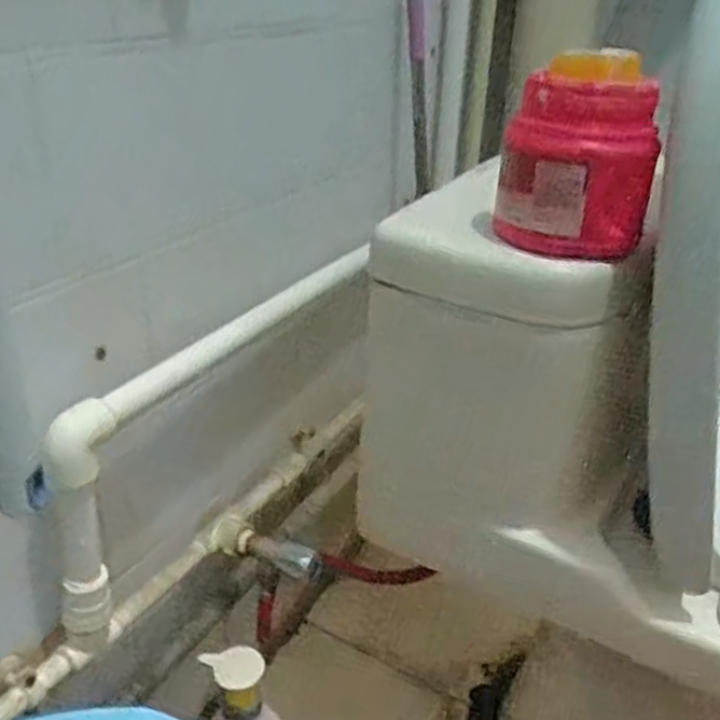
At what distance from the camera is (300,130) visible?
3.253 ft

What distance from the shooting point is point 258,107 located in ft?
3.216

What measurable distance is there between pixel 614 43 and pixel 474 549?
0.383m

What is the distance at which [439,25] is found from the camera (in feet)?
2.874

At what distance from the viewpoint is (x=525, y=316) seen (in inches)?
20.22

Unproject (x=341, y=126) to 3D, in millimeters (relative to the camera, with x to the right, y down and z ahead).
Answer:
(-23, -290, 939)

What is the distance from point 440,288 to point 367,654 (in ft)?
2.158

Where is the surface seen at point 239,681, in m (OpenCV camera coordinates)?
(-0.103, 0.275, 0.645)

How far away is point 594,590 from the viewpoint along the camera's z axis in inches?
22.16

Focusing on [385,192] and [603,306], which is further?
[385,192]

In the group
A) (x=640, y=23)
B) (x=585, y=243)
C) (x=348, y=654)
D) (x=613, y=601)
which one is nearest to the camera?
(x=640, y=23)

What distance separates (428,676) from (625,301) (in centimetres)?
67.2

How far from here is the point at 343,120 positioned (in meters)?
0.921

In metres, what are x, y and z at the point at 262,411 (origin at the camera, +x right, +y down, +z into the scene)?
(-0.115, 0.060, 0.889)

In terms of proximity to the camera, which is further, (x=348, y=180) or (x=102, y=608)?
(x=348, y=180)

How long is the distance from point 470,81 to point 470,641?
763mm

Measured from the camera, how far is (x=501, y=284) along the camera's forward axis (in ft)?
1.696

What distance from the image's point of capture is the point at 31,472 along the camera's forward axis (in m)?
0.466

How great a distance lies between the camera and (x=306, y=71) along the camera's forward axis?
846mm

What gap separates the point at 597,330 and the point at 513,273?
6.9 centimetres

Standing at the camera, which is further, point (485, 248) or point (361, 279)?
point (361, 279)

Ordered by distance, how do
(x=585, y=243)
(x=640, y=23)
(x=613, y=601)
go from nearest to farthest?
(x=640, y=23) → (x=585, y=243) → (x=613, y=601)

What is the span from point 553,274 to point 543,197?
1.98 inches
